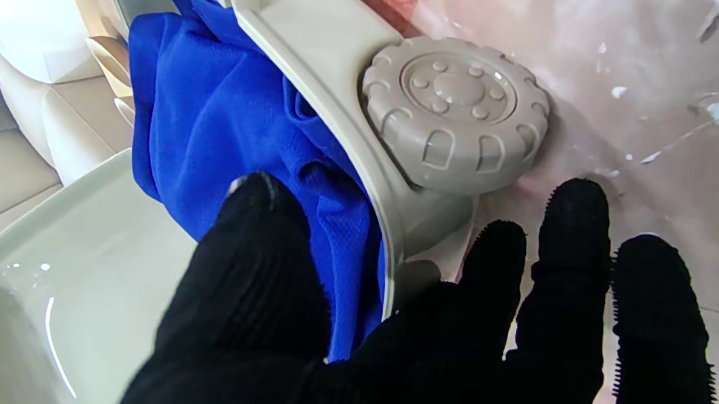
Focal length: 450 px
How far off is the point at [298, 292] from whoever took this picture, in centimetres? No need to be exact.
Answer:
It's 7 cm away.
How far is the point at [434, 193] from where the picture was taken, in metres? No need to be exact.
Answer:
Roughly 0.12 m.
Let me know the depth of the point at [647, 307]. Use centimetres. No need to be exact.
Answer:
I'd estimate 10 cm.
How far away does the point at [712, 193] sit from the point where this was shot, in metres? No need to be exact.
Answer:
Around 0.11 m.
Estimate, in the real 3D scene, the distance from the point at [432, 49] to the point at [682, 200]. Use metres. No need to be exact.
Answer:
That's roughly 0.08 m.
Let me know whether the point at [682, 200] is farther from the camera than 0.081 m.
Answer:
yes
